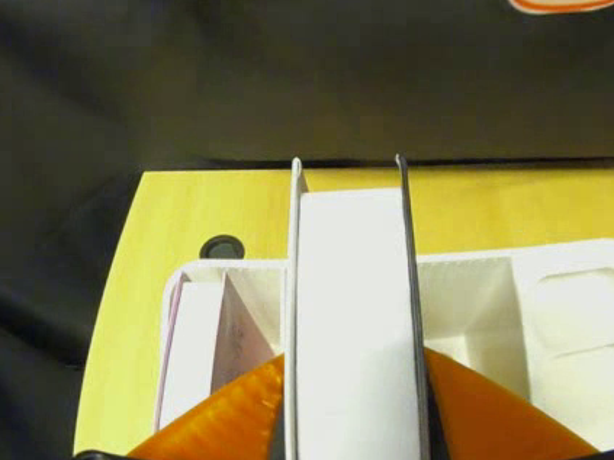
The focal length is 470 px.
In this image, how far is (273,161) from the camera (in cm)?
56.1

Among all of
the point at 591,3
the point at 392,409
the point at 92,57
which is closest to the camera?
the point at 392,409

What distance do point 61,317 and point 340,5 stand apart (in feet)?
2.081

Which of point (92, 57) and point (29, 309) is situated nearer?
point (92, 57)

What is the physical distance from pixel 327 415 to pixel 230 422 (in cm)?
2.5

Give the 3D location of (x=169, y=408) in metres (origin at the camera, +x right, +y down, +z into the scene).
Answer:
(-0.071, 0.105, 0.214)

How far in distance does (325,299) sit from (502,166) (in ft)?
1.684

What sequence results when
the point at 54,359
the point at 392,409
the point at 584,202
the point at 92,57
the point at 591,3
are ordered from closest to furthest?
the point at 392,409 → the point at 591,3 → the point at 92,57 → the point at 584,202 → the point at 54,359

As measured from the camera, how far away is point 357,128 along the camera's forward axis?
1.565 ft

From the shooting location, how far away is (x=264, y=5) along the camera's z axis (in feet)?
1.069

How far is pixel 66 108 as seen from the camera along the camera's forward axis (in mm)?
451

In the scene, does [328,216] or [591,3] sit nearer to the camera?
[328,216]

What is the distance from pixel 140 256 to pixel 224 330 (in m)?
0.315

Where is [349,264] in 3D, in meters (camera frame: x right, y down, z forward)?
(0.013, 0.013, 0.144)

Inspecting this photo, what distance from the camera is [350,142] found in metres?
0.506

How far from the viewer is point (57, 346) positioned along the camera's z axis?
0.668 meters

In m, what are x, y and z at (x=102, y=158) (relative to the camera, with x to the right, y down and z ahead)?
(-0.259, -0.091, 0.538)

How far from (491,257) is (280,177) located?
1.060 feet

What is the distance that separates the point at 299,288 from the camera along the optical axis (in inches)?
5.59

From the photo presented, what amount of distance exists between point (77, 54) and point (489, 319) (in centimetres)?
47.3

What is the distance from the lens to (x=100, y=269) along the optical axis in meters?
0.641

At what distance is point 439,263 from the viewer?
321 mm
